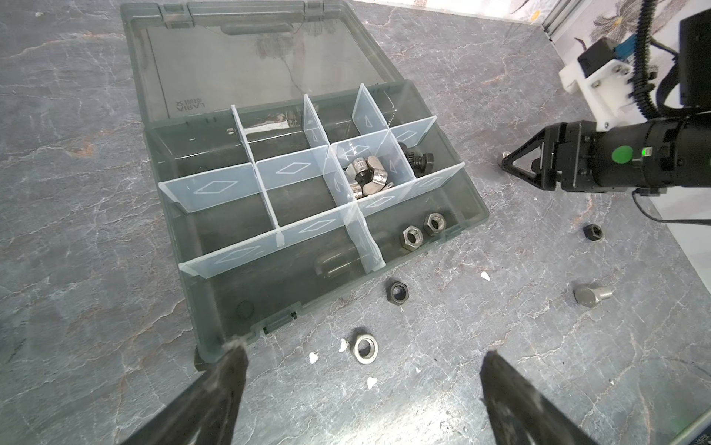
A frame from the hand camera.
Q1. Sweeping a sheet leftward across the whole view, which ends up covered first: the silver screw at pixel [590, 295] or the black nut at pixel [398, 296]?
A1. the silver screw

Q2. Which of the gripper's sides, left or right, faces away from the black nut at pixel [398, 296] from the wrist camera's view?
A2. left

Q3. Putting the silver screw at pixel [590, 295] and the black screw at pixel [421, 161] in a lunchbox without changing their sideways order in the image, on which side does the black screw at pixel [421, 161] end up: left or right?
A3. left

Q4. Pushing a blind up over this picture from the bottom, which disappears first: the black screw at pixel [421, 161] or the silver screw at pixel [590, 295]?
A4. the silver screw

